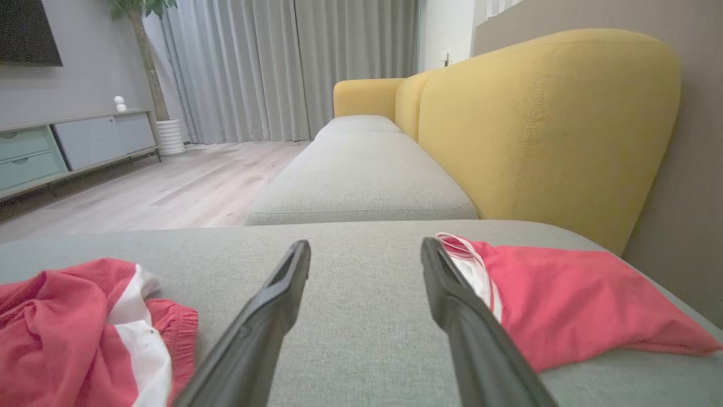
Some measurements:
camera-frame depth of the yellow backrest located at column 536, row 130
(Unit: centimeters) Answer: It's roughly 51.3 centimeters from the lens.
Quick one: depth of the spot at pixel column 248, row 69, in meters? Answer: It's roughly 3.292 meters from the lens.
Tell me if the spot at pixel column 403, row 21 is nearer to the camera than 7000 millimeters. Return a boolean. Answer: True
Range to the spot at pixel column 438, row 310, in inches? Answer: I'd estimate 3.3 inches.
